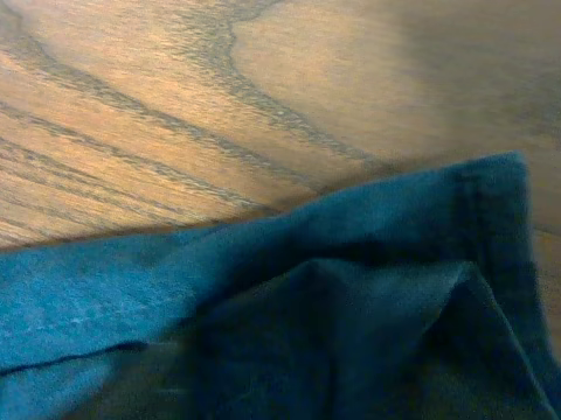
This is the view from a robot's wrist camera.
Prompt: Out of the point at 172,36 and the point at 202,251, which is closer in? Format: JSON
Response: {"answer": "point at 202,251"}

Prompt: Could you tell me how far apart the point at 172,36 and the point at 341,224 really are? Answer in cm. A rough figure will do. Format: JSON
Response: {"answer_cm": 8}

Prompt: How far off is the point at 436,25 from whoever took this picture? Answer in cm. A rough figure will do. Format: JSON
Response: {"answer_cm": 11}

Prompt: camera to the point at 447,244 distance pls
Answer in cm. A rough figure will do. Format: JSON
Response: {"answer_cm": 9}

